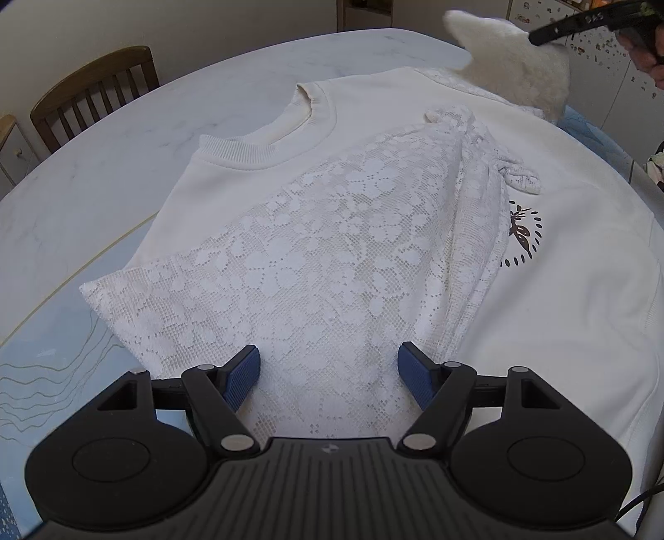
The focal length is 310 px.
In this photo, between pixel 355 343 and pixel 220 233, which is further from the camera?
pixel 220 233

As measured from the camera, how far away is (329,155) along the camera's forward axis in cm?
25.1

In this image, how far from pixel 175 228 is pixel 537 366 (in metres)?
0.26

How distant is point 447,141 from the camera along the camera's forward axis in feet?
0.78

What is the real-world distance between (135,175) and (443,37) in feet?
7.59

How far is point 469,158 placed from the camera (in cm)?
22.7

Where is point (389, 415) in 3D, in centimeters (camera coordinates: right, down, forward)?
(2.9, 6.9, 14.1)

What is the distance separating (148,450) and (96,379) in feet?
0.51

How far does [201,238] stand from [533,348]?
0.760 feet

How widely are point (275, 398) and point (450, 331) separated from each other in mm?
100

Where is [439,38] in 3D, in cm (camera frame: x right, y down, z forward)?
(78.5, -170.7, 162.6)

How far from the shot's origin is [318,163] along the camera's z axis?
243mm

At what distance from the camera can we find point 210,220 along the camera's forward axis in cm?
21.6

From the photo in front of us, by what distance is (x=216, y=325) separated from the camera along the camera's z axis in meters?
0.16

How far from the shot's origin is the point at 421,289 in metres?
0.17

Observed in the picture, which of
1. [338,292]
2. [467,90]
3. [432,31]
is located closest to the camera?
[338,292]

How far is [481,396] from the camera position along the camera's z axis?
0.275 ft

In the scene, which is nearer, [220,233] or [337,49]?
[220,233]

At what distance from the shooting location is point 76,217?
0.753 ft

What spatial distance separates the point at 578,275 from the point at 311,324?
7.75 inches

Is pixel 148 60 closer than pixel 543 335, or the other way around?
pixel 543 335

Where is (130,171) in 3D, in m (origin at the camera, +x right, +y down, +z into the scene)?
(-0.205, -0.108, 0.258)

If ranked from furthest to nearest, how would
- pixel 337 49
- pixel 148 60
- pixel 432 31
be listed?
pixel 432 31 > pixel 148 60 > pixel 337 49
